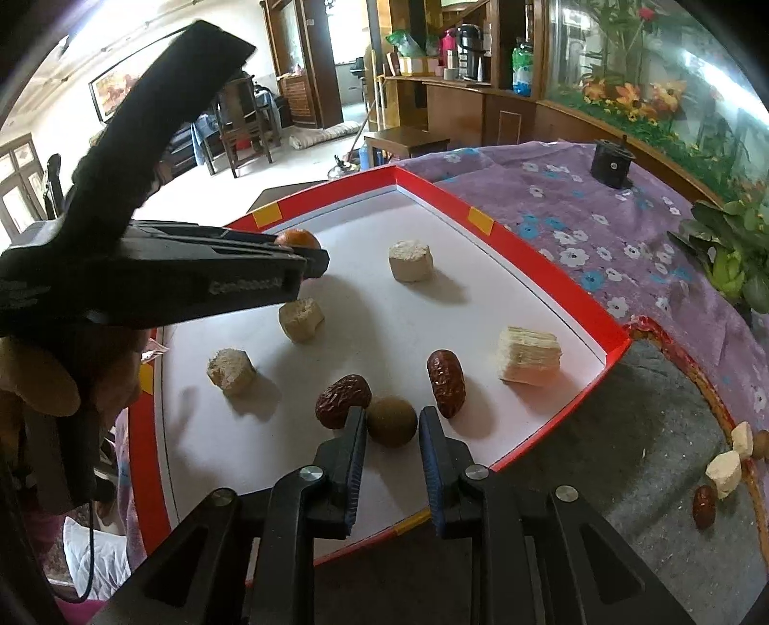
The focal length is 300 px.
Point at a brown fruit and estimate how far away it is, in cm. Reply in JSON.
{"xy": [351, 391], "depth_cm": 12.9}
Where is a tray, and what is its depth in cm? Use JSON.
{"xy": [196, 441], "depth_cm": 13.4}
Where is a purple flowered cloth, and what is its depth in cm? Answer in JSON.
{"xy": [607, 237], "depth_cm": 22.4}
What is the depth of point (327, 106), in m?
2.60
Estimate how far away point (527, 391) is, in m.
0.14
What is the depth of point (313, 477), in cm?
7.2
